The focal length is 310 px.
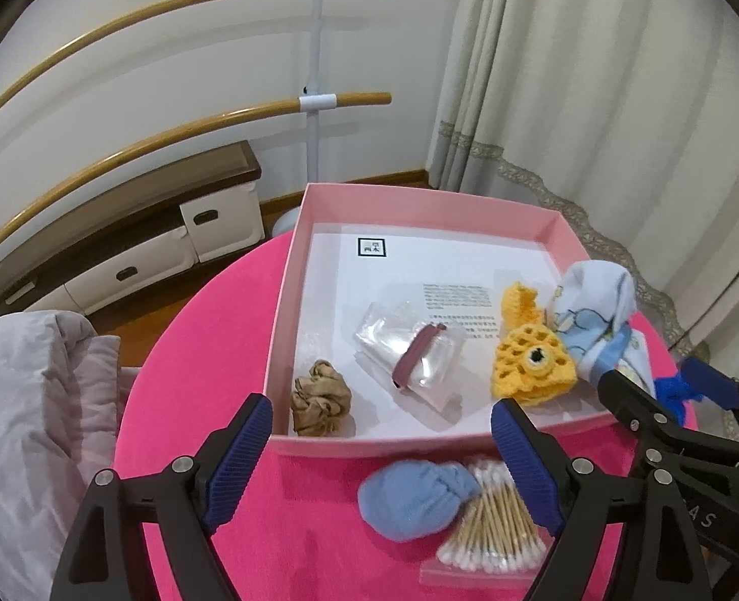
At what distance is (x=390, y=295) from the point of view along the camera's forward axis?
30.6 centimetres

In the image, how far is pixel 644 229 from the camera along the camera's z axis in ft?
2.301

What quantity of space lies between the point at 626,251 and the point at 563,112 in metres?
0.501

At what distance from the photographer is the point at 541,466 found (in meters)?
0.070

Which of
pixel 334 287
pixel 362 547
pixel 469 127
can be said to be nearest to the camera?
pixel 362 547

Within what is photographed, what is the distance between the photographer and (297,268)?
0.293m

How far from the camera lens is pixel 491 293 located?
32.0 centimetres

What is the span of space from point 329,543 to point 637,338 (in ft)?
0.972

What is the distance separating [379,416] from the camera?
0.228m

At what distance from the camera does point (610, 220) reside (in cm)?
77.1

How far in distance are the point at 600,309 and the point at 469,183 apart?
1135 millimetres

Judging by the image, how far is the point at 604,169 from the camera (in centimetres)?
75.3

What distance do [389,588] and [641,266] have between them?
1080mm

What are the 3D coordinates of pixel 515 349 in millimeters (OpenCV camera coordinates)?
(121, 40, 243)

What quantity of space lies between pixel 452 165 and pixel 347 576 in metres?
1.355

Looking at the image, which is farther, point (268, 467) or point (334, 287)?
point (334, 287)

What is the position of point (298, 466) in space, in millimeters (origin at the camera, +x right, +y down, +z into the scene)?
(-52, 116, 200)

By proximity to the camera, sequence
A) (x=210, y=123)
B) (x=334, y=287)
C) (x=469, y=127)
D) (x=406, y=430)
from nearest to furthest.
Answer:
1. (x=406, y=430)
2. (x=334, y=287)
3. (x=210, y=123)
4. (x=469, y=127)

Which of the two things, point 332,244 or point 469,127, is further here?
point 469,127

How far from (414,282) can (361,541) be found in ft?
0.786

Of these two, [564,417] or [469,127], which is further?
[469,127]

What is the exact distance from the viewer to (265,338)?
10.42 inches

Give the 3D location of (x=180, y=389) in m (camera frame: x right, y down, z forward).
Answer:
(-0.157, 0.070, 0.223)
